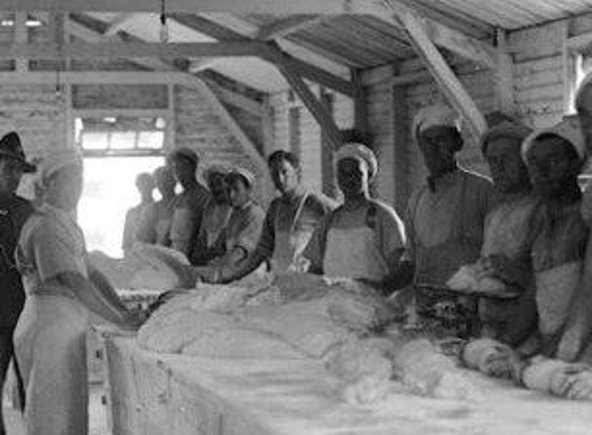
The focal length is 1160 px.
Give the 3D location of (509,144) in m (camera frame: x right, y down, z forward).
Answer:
(0.83, -0.29, 4.54)

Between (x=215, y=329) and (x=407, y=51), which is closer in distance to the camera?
(x=215, y=329)

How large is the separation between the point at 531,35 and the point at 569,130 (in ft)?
18.0

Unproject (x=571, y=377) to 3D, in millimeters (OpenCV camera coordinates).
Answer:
(761, 444, 3242)

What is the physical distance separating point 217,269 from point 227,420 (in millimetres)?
5518

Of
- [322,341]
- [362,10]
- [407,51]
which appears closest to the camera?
[322,341]

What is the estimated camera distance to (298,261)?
766cm

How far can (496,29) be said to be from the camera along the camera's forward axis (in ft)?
32.1

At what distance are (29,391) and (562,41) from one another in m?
5.29

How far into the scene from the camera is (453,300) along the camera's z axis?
14.4 feet

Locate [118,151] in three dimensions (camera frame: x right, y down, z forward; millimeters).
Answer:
(-2514, -934, 16296)

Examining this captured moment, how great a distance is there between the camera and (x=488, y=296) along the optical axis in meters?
4.23

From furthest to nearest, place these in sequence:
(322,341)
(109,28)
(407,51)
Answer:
1. (109,28)
2. (407,51)
3. (322,341)

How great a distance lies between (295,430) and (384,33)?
896 cm

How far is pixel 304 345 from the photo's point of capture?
4.19 metres

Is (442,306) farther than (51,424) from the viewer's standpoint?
No

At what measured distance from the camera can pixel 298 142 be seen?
15.1 meters

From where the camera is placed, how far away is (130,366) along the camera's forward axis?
476 cm

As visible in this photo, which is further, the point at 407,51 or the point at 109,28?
the point at 109,28

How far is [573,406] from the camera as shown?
3.14m

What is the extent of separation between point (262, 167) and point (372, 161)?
982cm

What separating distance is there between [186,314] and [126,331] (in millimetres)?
646

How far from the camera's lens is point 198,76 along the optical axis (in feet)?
53.1
